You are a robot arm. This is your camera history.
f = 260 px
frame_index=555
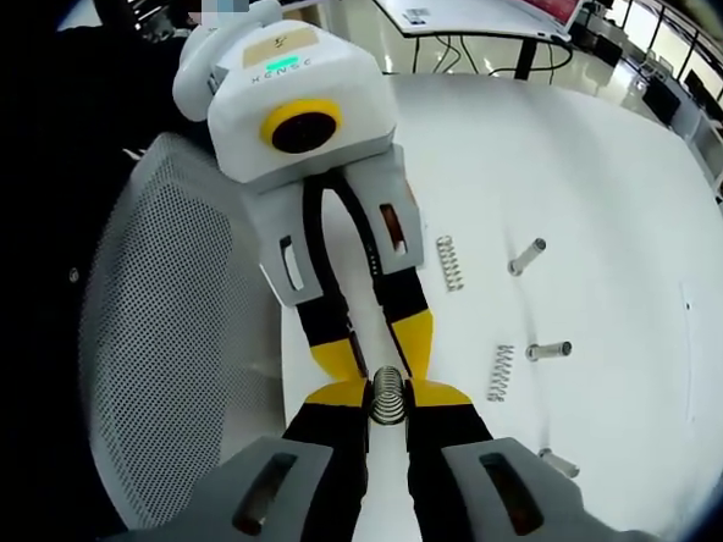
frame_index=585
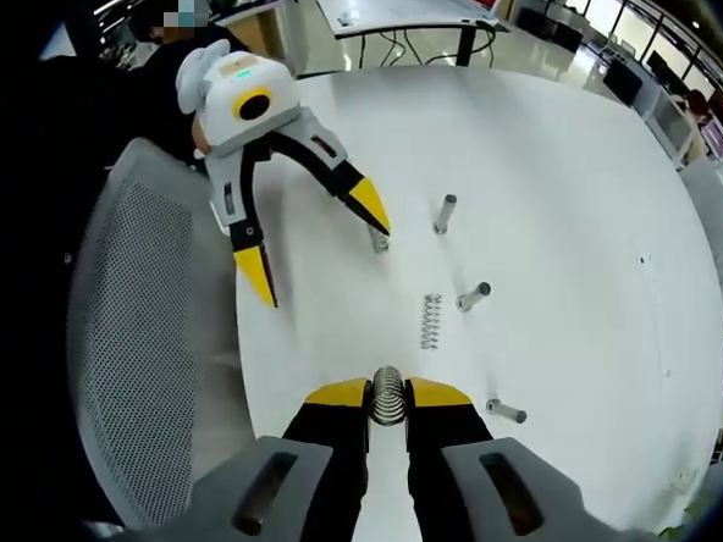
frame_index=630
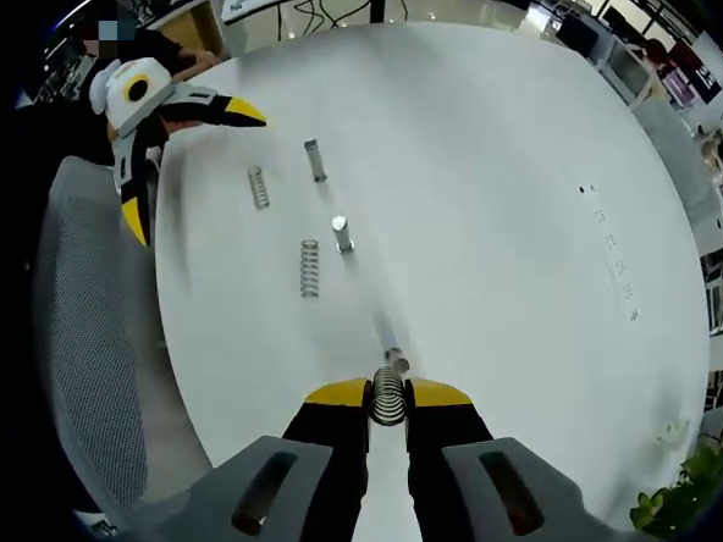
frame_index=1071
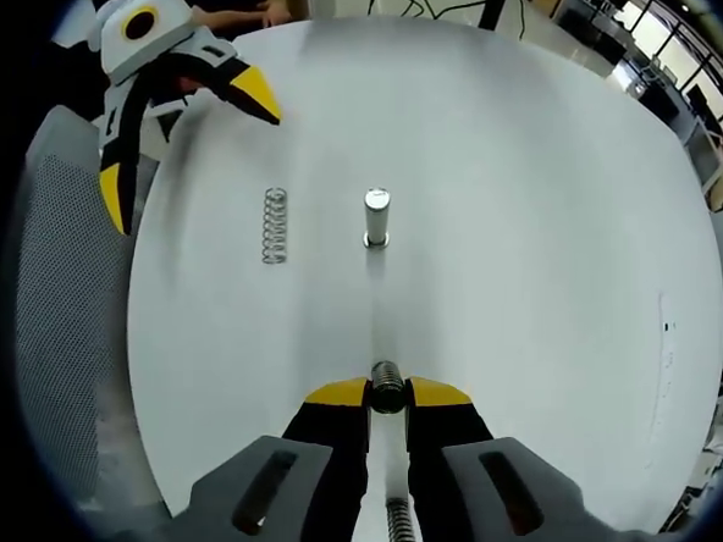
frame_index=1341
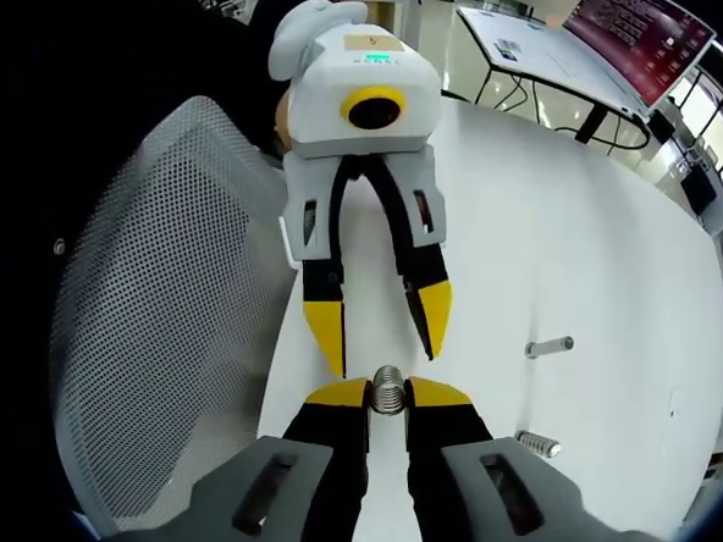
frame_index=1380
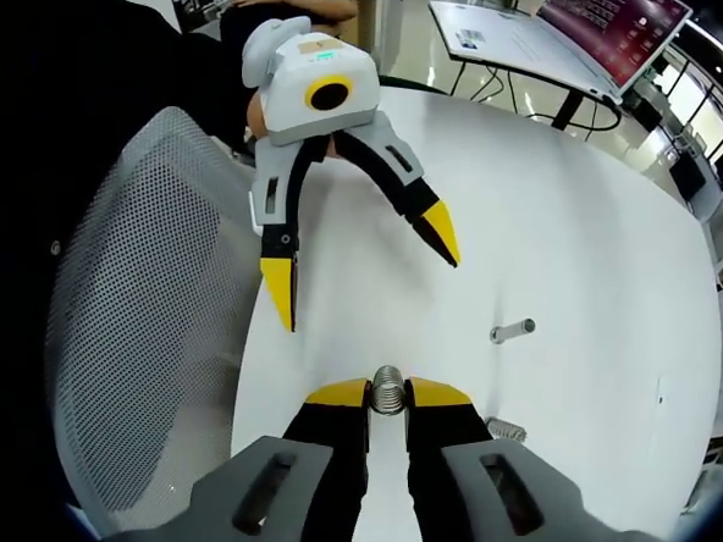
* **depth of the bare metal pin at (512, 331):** 18 centimetres
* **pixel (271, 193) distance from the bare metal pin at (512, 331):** 21 centimetres
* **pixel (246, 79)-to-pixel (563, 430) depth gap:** 6 centimetres
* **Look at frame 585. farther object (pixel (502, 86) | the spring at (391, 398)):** Pixel (502, 86)
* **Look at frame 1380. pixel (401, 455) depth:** 18 centimetres
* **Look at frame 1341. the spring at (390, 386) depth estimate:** 11 centimetres
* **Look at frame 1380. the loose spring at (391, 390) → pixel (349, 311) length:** 13 centimetres
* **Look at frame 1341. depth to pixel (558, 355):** 19 centimetres
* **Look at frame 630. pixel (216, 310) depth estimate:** 23 centimetres
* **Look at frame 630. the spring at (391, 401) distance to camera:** 11 centimetres
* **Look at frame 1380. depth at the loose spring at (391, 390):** 11 centimetres
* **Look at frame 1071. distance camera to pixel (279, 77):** 22 centimetres
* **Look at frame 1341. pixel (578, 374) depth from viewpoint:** 18 centimetres
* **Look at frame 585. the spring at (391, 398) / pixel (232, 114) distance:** 19 centimetres
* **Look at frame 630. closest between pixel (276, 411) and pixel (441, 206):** Pixel (276, 411)
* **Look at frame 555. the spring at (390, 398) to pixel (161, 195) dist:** 23 centimetres
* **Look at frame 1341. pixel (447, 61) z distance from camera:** 152 centimetres
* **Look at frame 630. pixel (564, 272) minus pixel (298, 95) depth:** -6 centimetres
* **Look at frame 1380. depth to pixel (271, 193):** 16 centimetres
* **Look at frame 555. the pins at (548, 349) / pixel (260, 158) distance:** 23 centimetres
